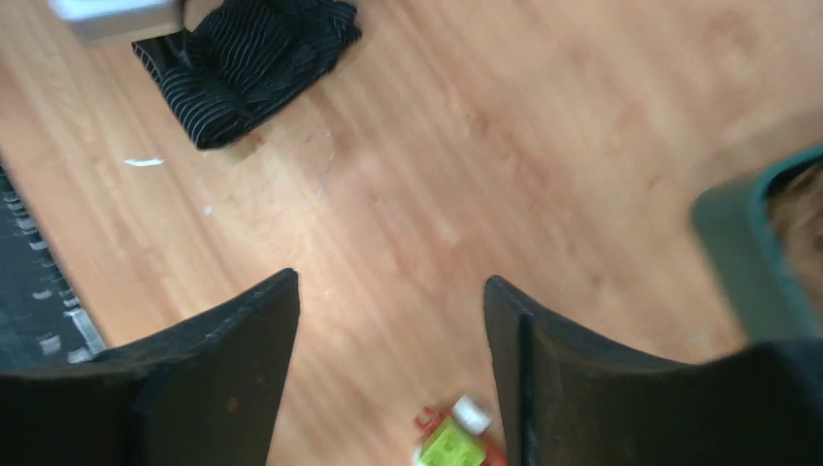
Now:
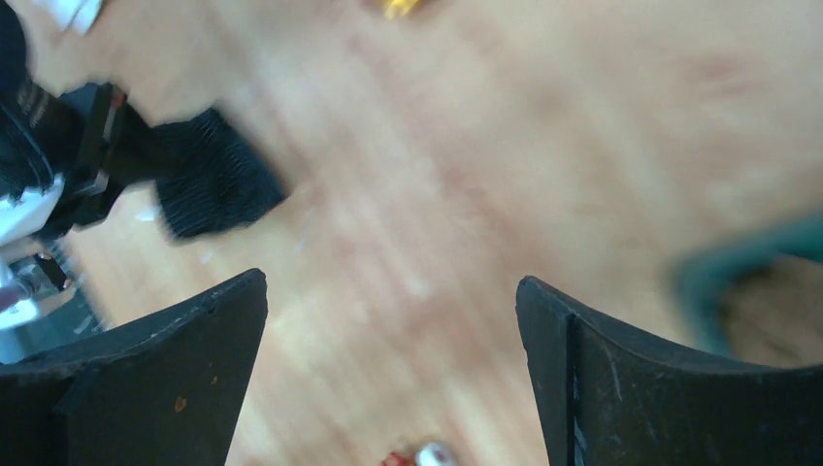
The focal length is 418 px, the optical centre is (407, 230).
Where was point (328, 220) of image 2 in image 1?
[352, 164]
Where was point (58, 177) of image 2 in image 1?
moved
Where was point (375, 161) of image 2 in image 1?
[403, 103]
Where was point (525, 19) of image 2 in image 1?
out of view
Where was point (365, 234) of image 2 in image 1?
[392, 177]
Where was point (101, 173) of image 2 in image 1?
moved
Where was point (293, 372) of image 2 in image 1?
[310, 329]
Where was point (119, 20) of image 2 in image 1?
out of view
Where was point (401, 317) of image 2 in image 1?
[431, 264]
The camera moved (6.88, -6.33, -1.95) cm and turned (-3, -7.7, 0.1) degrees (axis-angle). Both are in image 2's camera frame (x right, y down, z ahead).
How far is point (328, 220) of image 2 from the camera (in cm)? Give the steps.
Match in image 1: (352, 164)
Lens distortion: small
Without the rotation = (352, 164) rotated by (3, 7.7, -0.1) degrees = (408, 142)
Shift in x = 408 - 328 = 80 px
Pixels from centre = 408 - 407 = 1 px
Depth = (focal length * move right - pixels from centre * move ahead) / shift = (418 * 6.88 - 1 * (-1.95)) / 80 = (2875.84 - (-1.95)) / 80 = 2877.79 / 80 = 36.0 cm
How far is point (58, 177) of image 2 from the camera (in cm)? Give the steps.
Match in image 1: it moved, so can't triangulate
Depth by eye ≈ 23.2 cm
